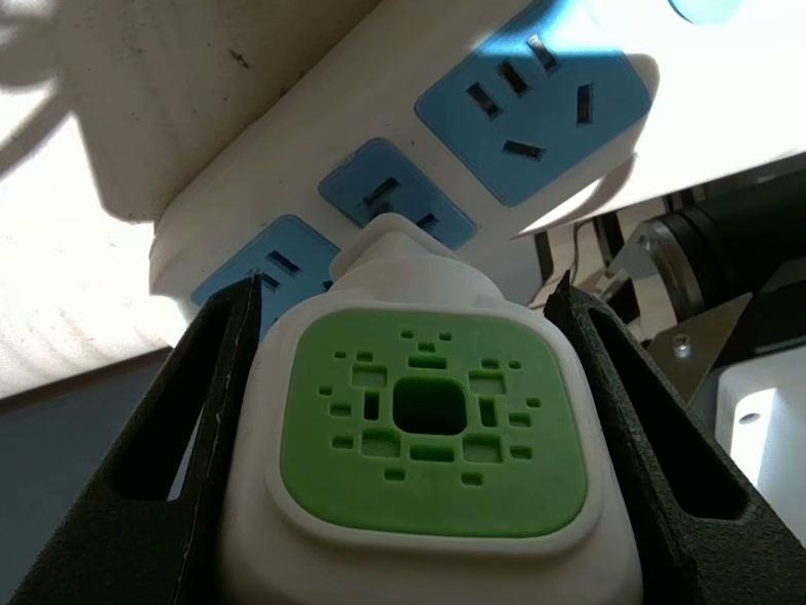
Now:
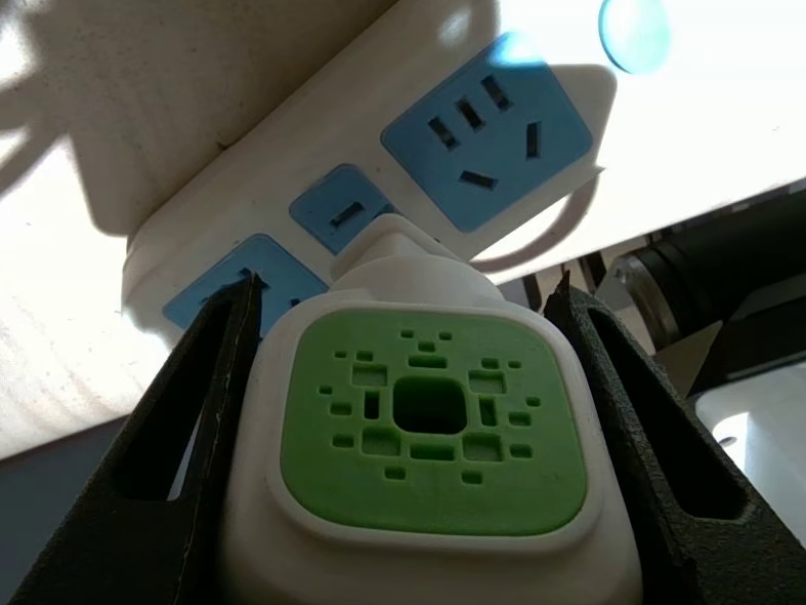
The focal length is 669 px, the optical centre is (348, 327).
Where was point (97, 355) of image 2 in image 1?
[89, 293]
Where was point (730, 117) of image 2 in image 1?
out of view
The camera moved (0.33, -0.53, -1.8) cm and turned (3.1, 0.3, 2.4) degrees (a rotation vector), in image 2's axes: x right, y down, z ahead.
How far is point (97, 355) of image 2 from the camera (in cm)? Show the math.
Match in image 1: (89, 293)
Lens distortion: small
Without the rotation = (89, 293) rotated by (-3.1, -0.3, -2.4) degrees = (85, 340)
Parallax in y = 340 − 355 = -15 px
Pixels from centre = 340 − 327 = 13 px
Depth = (focal length × move down − pixels from centre × move ahead) ÷ parallax = (669 × (-0.53) − 13 × (-1.8)) ÷ (-15) = (-354.57 − (-23.4)) ÷ (-15) = -331.17 ÷ (-15) = 22.1 cm
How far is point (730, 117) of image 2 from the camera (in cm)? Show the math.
Match in image 1: out of view, so can't triangulate
Depth by eye ≈ 19.2 cm
